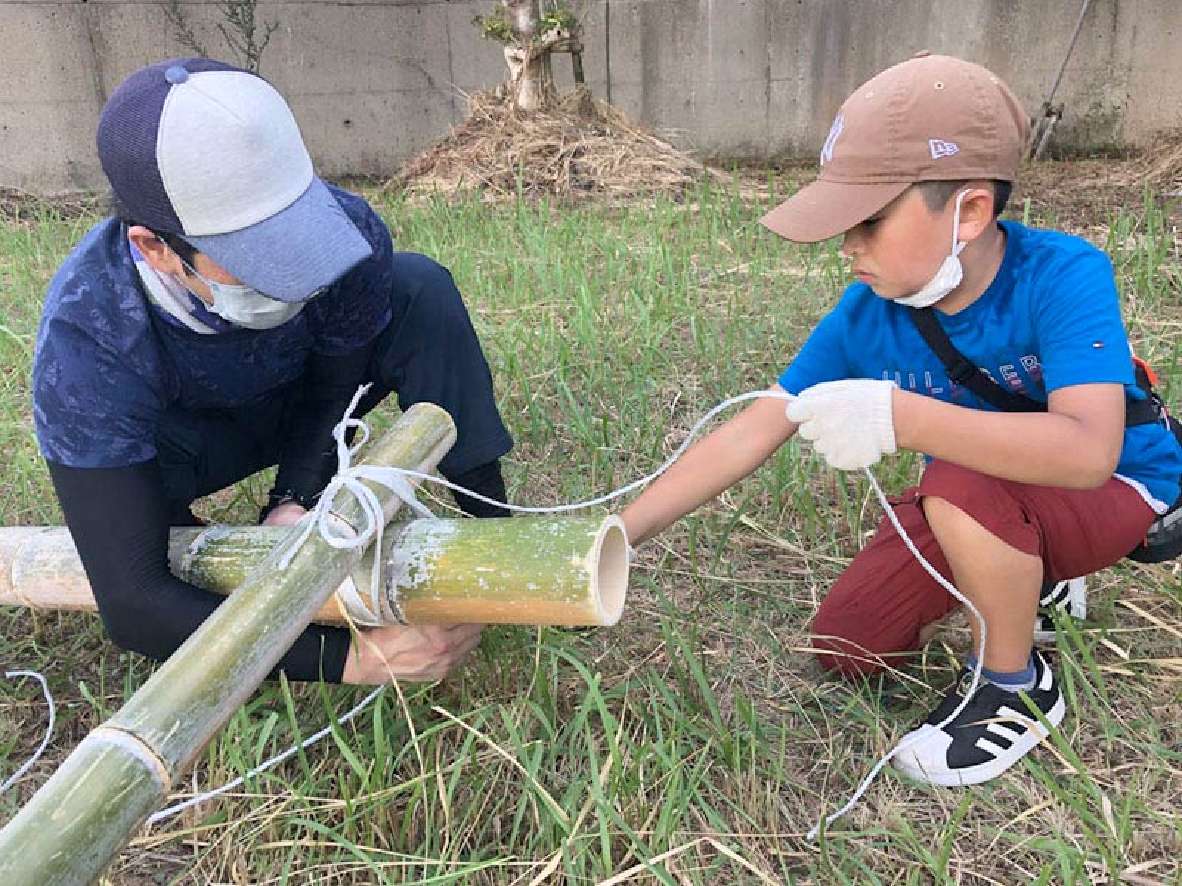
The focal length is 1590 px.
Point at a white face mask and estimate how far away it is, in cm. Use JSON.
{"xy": [247, 304], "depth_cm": 156.8}
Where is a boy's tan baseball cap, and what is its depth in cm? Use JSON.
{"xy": [907, 143], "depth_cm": 150.3}
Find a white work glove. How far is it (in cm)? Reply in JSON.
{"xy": [847, 420], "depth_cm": 148.2}
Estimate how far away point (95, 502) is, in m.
1.532
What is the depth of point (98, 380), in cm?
155.3
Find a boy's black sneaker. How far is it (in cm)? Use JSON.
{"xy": [980, 731], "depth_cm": 158.6}
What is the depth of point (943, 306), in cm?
163.4
